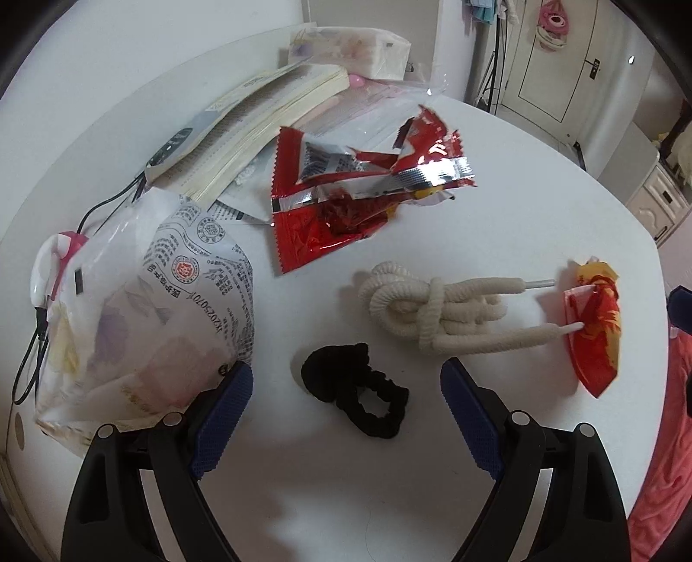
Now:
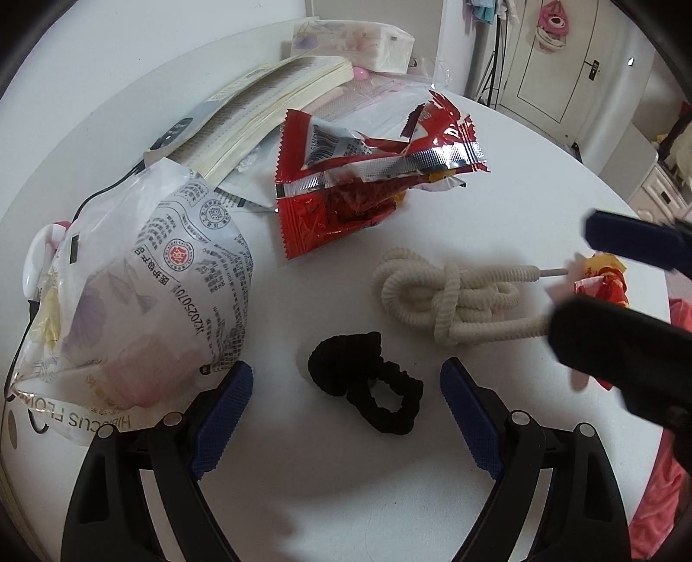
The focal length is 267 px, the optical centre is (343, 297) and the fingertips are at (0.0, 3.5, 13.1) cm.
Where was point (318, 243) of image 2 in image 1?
[311, 257]
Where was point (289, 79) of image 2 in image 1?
[285, 89]
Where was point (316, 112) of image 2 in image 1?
[312, 122]
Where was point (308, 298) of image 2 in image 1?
[302, 308]
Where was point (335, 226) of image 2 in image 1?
[328, 239]
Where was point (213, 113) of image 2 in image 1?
[212, 125]
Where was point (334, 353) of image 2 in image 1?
[325, 362]
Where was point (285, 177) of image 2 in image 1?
[280, 192]
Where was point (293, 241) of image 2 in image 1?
[288, 255]
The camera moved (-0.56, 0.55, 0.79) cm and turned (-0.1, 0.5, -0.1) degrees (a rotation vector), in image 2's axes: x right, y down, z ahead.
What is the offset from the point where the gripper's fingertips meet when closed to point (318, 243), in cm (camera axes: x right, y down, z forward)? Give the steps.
Same point in image 1: (311, 257)
Lens distortion: small
Corrected for the turn = (311, 257) rotated by (0.1, -0.5, 0.1) degrees = (309, 256)
Parallax in y = 256 - 243 = 13 px
Pixels from centre = 256 - 297 = -41 px
Depth = (focal length * move down - pixels from centre * move ahead) / parallax = (267 * 0.55 - (-41) * 0.79) / 13 = (146.85 - (-32.39)) / 13 = 179.24 / 13 = 13.8 cm
Right of the camera ~ -1.4 cm
Down from the camera ~ -2.9 cm
From the fingertips = (right, down, depth) - fingertips = (-1.4, -2.9, 13.8) - (0.0, 3.5, 13.1) = (-1.4, -6.4, 0.7) cm
If I closed now, would that point be between the fingertips? no
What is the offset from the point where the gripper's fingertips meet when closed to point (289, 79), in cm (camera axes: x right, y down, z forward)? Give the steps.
Same point in image 1: (285, 89)
Lens distortion: too large to triangulate
Depth ~ 16.7 cm
Right of the camera ~ -4.6 cm
Down from the camera ~ -18.7 cm
From the fingertips = (right, down, depth) - fingertips = (-4.6, -18.7, 16.7) - (0.0, 3.5, 13.1) = (-4.6, -22.2, 3.6) cm
If I closed now, would that point be between the fingertips? no
